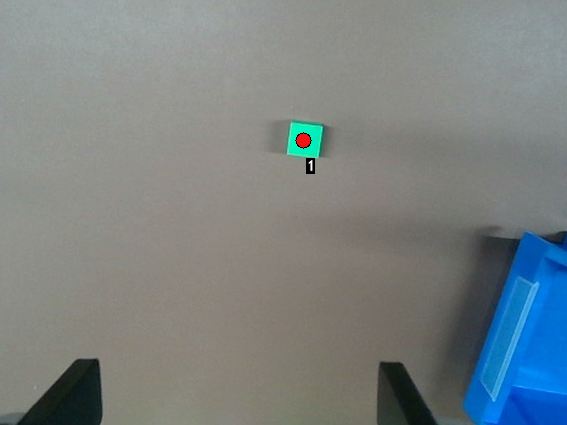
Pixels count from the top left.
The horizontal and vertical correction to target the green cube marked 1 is 0.046 m right and 0.111 m up.
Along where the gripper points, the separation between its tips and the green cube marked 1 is 0.369 m.
